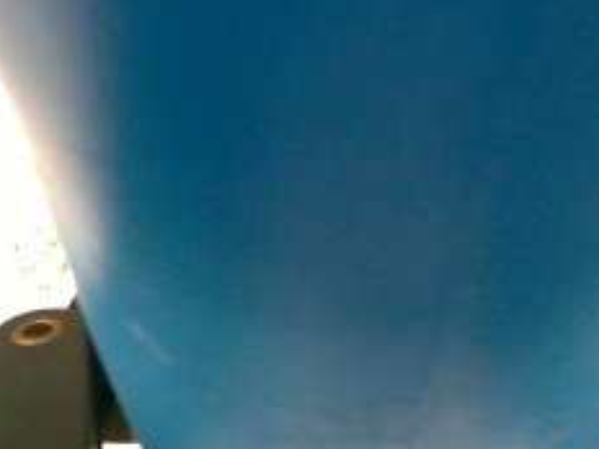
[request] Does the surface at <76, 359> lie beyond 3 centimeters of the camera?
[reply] Yes
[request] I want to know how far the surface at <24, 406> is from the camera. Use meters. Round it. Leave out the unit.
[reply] 0.06
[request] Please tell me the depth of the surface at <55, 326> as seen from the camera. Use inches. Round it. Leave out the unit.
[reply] 3
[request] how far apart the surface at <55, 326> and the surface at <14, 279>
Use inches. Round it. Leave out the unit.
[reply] 5
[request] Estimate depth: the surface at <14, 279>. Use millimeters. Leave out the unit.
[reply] 186
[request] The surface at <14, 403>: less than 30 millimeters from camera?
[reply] No
